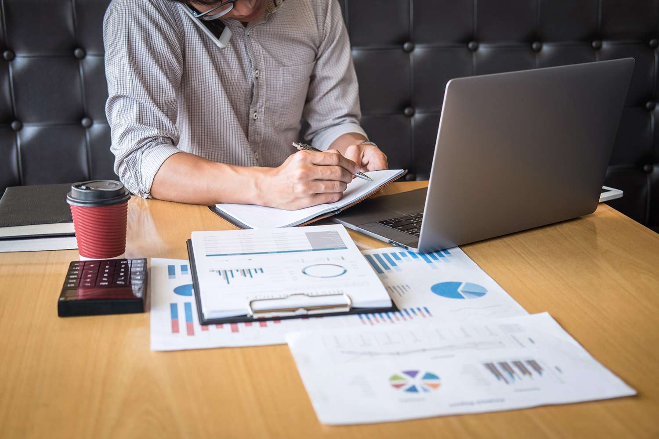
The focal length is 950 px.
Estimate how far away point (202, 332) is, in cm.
98.5
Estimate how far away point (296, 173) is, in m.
1.33
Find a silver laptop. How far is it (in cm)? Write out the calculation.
Position in the image: (507, 158)
Opposite edges: (375, 237), (633, 66)
Span in the image = √((633 - 375)² + (237 - 66)²) = 310 px
Physical span ≈ 38.9 cm
Depth = focal length · physical span / span in the image = 950 · 38.9 / 310 = 119.2 cm
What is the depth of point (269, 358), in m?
0.94
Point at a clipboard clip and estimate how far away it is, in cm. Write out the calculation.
Position in the image: (298, 304)
Opposite edges: (247, 308), (351, 300)
Span in the image = √((351 - 247)² + (308 - 300)²) = 104 px
Physical span ≈ 11.1 cm
Depth = focal length · physical span / span in the image = 950 · 11.1 / 104 = 101.4 cm
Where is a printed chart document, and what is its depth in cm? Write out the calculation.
Position in the image: (407, 297)
Opposite edges: (151, 318), (501, 289)
Span in the image = √((501 - 151)² + (318 - 289)²) = 351 px
Physical span ≈ 38.4 cm
Depth = focal length · physical span / span in the image = 950 · 38.4 / 351 = 103.9 cm
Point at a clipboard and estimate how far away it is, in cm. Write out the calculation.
Position in the image: (279, 310)
Opposite edges: (193, 292), (399, 310)
Span in the image = √((399 - 193)² + (310 - 292)²) = 207 px
Physical span ≈ 22.0 cm
Depth = focal length · physical span / span in the image = 950 · 22.0 / 207 = 101.0 cm
